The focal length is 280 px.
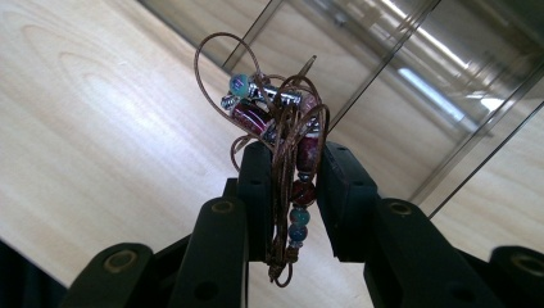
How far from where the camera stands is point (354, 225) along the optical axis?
7.5 cm

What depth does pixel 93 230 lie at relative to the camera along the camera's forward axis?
198 millimetres

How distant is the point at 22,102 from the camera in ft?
0.624

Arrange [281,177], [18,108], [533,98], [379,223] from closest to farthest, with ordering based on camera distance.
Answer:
[379,223], [281,177], [533,98], [18,108]

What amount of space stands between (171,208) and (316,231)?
0.101 metres

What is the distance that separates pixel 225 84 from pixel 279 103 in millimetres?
103

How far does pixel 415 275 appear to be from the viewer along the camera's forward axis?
0.050 meters

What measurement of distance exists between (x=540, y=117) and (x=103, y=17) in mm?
283

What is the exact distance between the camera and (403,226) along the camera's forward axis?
0.209 ft

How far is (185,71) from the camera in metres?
0.181

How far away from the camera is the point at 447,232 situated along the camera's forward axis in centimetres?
18.4

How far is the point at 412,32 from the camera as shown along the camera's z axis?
168 mm

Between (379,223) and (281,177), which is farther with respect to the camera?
(281,177)

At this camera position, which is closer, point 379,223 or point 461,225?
point 379,223

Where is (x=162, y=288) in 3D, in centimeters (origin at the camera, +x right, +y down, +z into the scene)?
(-2.3, 2.9, 5.9)

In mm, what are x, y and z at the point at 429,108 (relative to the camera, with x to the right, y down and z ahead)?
(99, -28, 174)

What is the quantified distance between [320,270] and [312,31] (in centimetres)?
15.8
